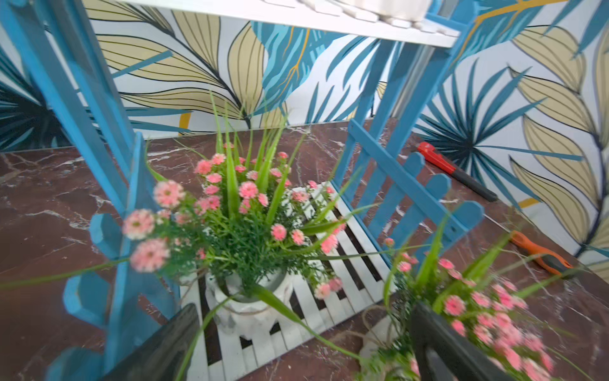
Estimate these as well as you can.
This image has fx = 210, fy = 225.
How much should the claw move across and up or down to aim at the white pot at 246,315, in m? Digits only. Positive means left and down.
(0.052, 0.093)
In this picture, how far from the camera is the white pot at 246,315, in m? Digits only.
0.191
